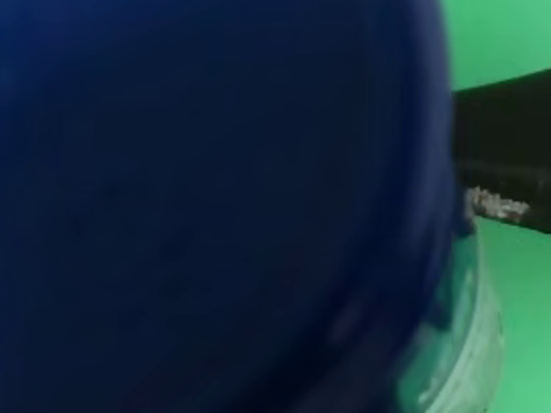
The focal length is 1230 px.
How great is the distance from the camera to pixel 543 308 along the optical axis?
467mm

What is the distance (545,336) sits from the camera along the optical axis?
46.6 centimetres

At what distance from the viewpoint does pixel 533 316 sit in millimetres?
465

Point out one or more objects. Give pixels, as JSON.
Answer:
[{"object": "round blue cap", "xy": [72, 100]}]

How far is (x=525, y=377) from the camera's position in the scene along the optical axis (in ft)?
1.508
